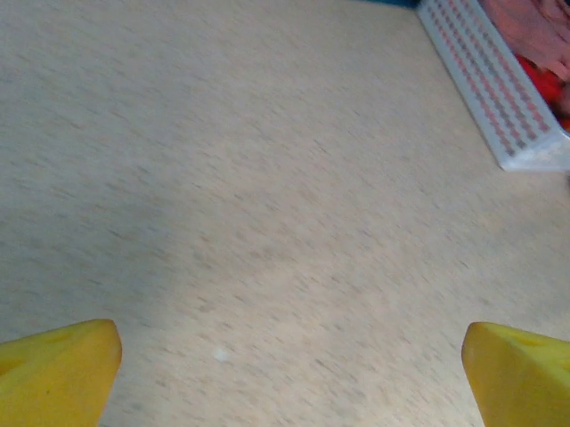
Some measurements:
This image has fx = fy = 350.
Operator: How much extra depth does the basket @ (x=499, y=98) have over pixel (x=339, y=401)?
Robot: ~7.6 in.
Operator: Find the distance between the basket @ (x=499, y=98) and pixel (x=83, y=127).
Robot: ~18.5 in.
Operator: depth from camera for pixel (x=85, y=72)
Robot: ~11.6 in.
